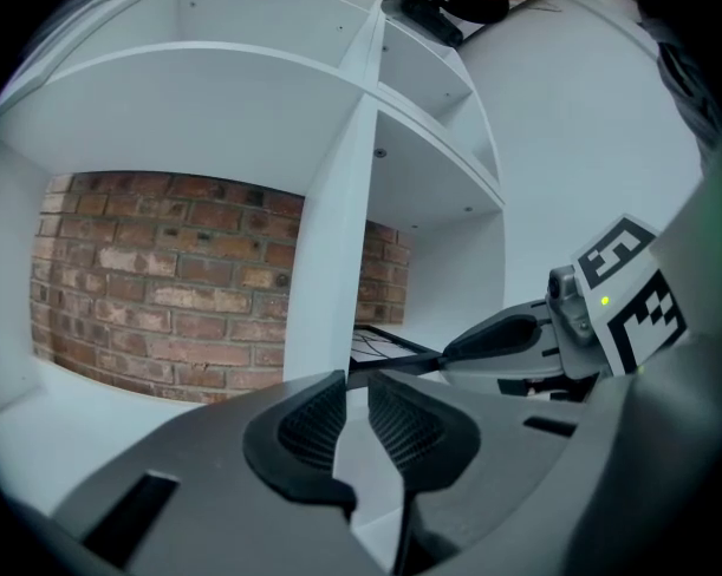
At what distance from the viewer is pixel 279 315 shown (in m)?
0.372

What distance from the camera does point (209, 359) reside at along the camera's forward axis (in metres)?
0.296

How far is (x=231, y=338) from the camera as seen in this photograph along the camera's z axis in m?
0.321

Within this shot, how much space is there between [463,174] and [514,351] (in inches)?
7.98

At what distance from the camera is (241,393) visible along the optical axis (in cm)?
32.5

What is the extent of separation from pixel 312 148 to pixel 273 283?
0.908ft

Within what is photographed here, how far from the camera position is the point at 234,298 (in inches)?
12.79

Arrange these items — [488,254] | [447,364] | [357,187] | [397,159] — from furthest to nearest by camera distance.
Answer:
1. [488,254]
2. [397,159]
3. [447,364]
4. [357,187]

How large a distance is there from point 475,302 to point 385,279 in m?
0.267

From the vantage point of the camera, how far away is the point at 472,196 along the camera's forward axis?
222 mm

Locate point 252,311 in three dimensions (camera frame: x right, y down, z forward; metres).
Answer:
(-0.232, 0.050, 0.343)

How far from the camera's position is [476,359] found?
0.399 feet

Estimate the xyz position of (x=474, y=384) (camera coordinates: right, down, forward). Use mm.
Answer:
(95, 80, 124)

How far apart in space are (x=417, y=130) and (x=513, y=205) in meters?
0.589

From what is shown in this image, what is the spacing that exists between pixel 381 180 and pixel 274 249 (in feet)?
0.871

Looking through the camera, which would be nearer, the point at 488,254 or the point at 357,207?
the point at 357,207

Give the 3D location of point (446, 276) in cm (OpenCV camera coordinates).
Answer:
(16.6, -2.2, 32.9)

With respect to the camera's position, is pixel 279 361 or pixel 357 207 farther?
pixel 279 361

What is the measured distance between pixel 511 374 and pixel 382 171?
24.8 cm

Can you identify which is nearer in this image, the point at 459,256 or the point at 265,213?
the point at 459,256

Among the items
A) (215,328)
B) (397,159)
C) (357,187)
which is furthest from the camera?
(215,328)

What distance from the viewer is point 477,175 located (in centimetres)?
19.3

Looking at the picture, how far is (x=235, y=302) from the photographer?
326 mm
